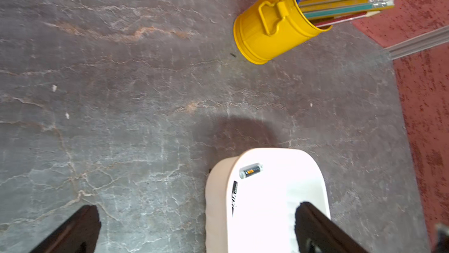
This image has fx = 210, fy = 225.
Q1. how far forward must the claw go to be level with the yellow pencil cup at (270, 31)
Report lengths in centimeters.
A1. 23.0 cm

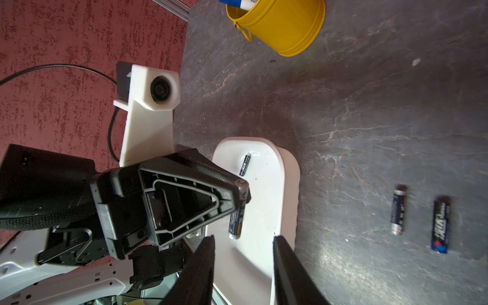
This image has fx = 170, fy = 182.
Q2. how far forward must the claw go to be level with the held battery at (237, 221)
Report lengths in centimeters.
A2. 2.6 cm

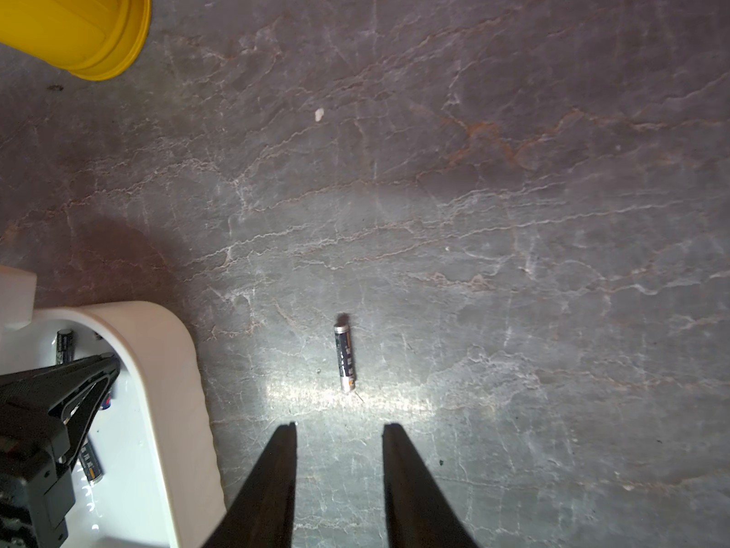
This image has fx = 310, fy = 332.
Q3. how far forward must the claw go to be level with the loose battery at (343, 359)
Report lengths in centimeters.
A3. 9.5 cm

